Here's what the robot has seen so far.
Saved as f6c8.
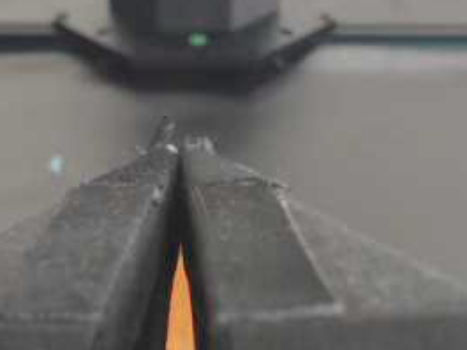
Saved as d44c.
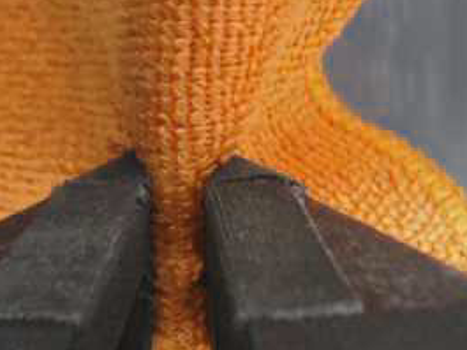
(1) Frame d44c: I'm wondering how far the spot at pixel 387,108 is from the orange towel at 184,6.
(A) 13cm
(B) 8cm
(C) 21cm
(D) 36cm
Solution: C
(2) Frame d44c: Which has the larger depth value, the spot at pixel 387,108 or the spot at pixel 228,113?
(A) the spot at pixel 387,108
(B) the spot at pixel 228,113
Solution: A
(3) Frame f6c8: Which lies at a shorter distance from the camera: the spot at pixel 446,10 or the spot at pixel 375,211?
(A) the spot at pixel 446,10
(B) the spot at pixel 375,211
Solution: B
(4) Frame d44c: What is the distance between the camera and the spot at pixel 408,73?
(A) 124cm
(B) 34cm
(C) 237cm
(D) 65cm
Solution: B
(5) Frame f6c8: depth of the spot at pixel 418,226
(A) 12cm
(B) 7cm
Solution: A
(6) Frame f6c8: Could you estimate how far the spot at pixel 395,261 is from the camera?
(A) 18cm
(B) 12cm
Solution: B
